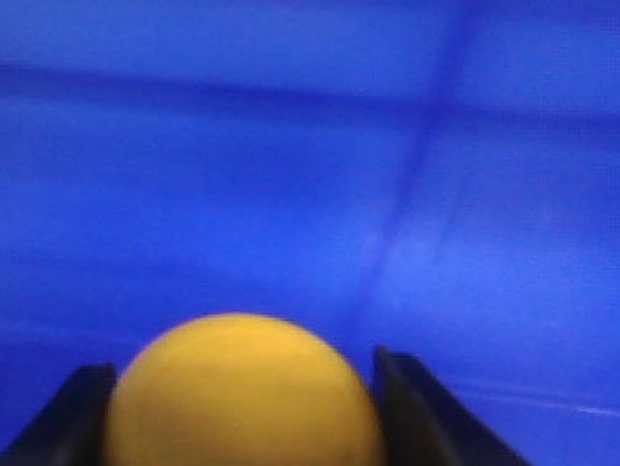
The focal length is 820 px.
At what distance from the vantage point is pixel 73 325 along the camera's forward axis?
0.217 m

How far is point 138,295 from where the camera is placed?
195 millimetres

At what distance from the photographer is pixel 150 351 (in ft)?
0.343

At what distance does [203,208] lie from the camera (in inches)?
6.22

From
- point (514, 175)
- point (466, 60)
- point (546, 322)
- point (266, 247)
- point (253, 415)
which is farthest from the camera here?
point (546, 322)

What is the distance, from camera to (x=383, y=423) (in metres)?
0.106

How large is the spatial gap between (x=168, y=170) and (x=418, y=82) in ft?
0.161

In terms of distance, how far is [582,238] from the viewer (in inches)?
6.25

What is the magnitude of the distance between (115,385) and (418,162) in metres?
0.064

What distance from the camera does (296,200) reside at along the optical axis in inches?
6.02

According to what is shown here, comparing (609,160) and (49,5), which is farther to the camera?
(609,160)

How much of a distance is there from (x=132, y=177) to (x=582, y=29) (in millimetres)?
80

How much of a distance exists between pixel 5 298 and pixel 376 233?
0.335 feet

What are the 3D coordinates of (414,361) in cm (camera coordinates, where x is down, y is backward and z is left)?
(1.7, -11.4, -1.4)

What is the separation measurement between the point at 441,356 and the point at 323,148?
9.5 cm

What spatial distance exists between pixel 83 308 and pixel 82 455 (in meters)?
0.121

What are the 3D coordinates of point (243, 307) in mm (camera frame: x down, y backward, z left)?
(18, -196, 16)

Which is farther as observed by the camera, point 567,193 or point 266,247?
point 266,247

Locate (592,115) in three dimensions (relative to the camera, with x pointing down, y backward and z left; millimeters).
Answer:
(-18, -128, -42)

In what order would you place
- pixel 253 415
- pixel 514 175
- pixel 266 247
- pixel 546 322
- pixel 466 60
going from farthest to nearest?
pixel 546 322
pixel 266 247
pixel 514 175
pixel 466 60
pixel 253 415

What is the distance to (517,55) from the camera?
0.384 ft

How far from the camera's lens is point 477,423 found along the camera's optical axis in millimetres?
96

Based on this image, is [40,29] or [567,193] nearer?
[40,29]
